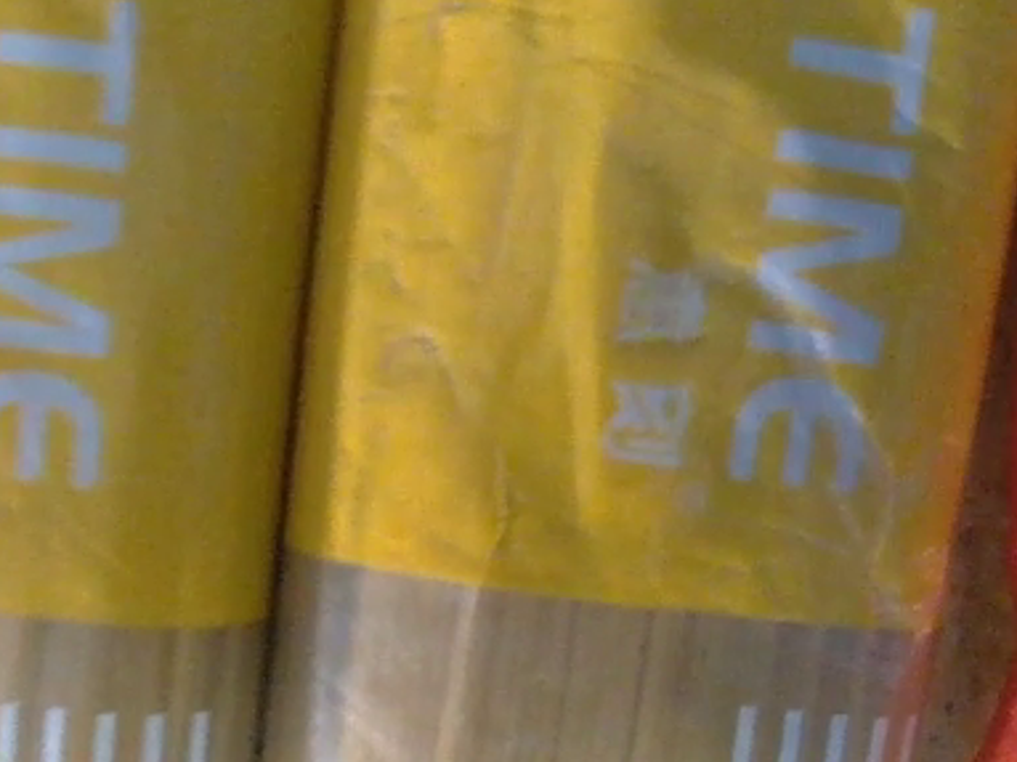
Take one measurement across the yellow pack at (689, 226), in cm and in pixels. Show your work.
True span ~ 7.8 cm
Edges: (331, 186), (1001, 261)
Span in pixels = sqrt((1001 - 331)**2 + (261 - 186)**2) = 674 px
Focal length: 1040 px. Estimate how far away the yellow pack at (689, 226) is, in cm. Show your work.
Depth = focal length * true span / span in pixels = 1040 * 7.8 / 674 = 12.0 cm
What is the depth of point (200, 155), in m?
0.116
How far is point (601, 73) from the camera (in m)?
0.111
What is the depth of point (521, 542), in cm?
11.8
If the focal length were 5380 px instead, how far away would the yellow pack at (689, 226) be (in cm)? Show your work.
Depth = focal length * true span / span in pixels = 5380 * 7.8 / 674 = 62.3 cm
